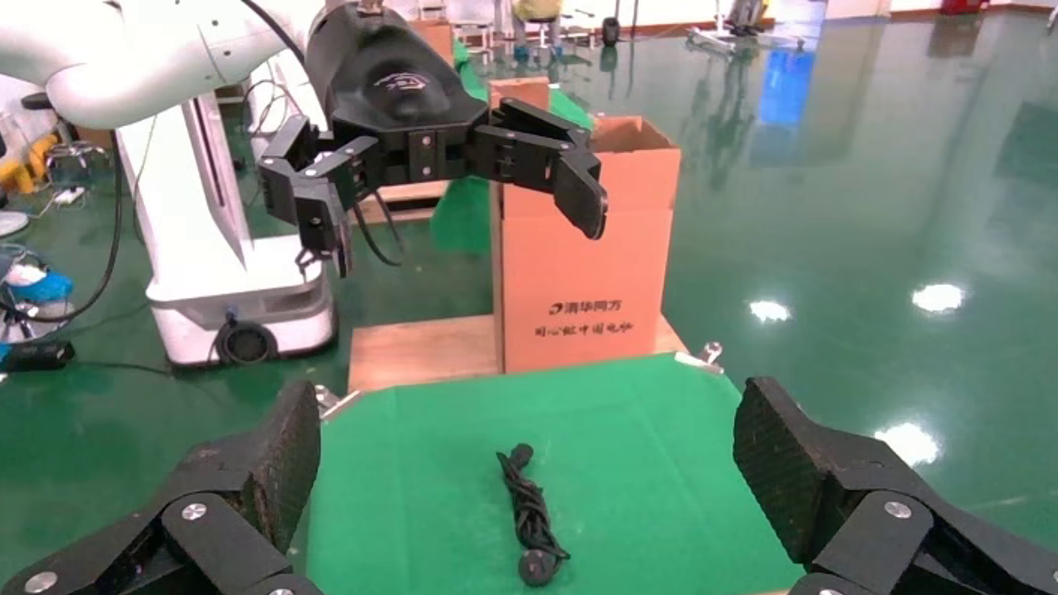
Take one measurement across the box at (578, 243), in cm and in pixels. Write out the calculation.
Actual size ~ 38.3 cm
Edge pixels: (493, 247), (669, 240)
Apparent size = sqrt((669 - 493)**2 + (247 - 240)**2) = 176 px
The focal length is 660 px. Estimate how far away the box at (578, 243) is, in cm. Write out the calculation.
Distance = focal length * actual size / apparent size = 660 * 38.3 / 176 = 143.6 cm
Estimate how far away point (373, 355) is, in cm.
199.2
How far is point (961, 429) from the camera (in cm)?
166.8
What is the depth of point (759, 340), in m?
2.049
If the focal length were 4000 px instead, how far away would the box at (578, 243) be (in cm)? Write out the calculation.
Distance = focal length * actual size / apparent size = 4000 * 38.3 / 176 = 870.5 cm
